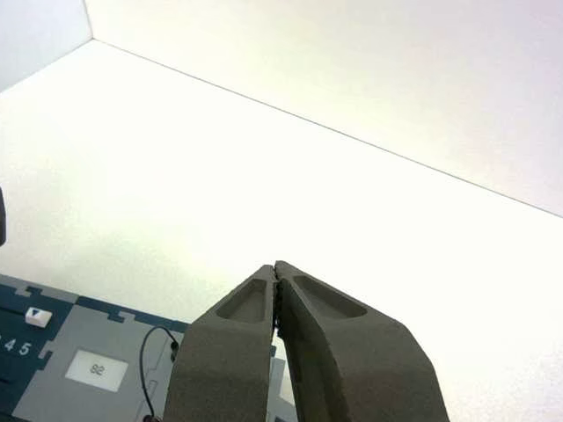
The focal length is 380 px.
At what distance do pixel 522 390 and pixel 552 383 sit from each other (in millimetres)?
37

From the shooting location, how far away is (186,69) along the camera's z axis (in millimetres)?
735

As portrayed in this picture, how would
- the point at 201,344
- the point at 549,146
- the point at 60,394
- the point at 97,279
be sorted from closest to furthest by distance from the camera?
the point at 201,344, the point at 60,394, the point at 97,279, the point at 549,146

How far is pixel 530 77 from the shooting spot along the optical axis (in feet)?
1.605

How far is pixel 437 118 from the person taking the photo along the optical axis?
22.61 inches

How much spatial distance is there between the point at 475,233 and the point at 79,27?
840 mm

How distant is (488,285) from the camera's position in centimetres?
50.7

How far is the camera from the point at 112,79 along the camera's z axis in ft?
2.314

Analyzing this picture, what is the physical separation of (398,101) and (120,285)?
1.568 ft

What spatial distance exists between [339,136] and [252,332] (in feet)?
2.001

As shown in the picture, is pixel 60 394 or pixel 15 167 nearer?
pixel 60 394

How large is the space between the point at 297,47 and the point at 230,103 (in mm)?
165

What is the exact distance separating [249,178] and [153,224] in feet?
0.534

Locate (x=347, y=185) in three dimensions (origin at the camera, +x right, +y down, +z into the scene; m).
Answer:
(0.100, -0.039, 0.592)

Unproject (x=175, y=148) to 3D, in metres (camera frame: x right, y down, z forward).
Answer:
(-0.176, -0.104, 0.606)

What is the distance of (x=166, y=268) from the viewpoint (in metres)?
0.472

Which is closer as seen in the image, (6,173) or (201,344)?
(201,344)

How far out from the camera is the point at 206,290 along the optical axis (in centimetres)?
45.9

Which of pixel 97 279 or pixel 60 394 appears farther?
pixel 97 279

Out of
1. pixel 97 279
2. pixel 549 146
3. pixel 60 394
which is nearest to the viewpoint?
pixel 60 394

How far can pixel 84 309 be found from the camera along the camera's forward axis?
0.340m

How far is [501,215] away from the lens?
0.585 meters

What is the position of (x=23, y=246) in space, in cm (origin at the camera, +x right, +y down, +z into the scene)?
(-34.5, 4.8, 46.8)
